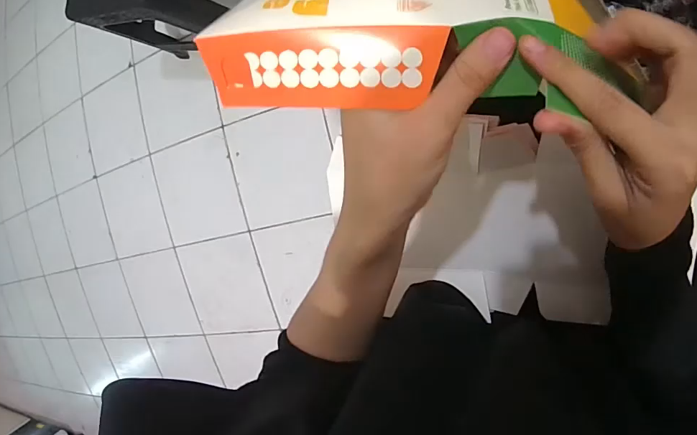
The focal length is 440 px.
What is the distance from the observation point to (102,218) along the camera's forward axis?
1394mm

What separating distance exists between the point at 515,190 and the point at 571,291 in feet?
0.34

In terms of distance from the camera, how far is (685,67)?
0.387 ft

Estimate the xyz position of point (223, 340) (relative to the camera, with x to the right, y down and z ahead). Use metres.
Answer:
(-0.409, 0.398, 1.357)

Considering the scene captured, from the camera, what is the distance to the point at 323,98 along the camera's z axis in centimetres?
17.8

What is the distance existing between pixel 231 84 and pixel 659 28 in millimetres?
176

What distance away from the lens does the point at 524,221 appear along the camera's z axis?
13.49 inches

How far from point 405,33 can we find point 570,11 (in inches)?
3.05

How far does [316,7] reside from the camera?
16.6cm

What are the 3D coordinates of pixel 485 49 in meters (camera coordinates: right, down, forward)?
(0.053, -0.066, 0.157)

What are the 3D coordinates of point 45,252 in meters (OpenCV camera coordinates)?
(-1.308, 0.161, 1.557)

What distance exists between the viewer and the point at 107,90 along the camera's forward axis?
1.28m

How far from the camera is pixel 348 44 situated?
6.50 inches

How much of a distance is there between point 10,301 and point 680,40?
2.44m

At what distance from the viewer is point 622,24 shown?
0.420ft

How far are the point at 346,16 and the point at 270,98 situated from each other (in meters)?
0.05

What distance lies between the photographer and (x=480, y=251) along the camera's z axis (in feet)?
1.21
